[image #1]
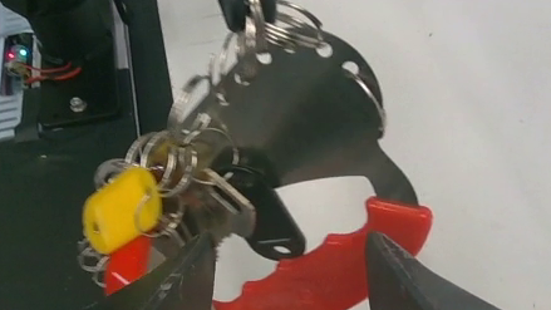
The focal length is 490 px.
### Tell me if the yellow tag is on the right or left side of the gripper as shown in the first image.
left

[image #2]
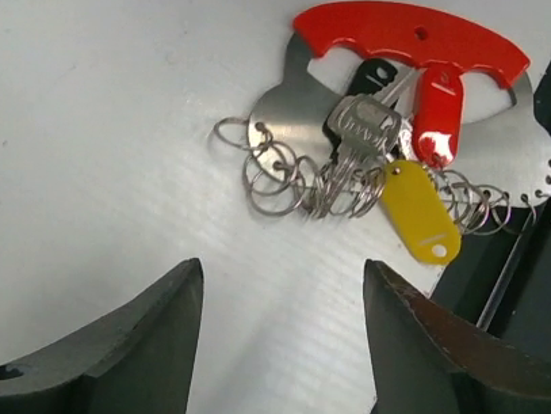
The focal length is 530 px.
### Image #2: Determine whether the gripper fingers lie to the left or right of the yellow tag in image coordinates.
left

